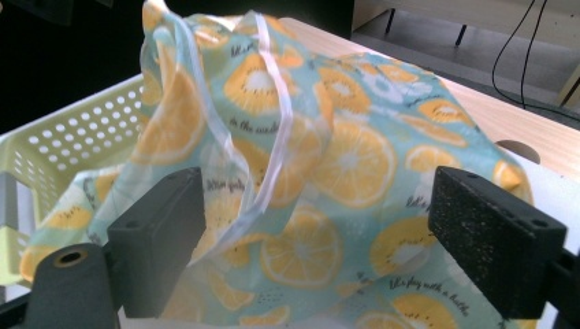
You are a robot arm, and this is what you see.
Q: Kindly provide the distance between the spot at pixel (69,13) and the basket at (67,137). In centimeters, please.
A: 19.6 centimeters
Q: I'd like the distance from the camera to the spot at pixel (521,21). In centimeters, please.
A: 115.6 centimeters
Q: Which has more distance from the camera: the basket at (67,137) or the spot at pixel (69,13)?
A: The basket at (67,137)
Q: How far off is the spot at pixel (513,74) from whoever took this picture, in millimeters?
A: 1392 millimeters
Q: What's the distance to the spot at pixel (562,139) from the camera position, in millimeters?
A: 350 millimeters
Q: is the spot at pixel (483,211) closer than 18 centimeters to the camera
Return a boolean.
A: True
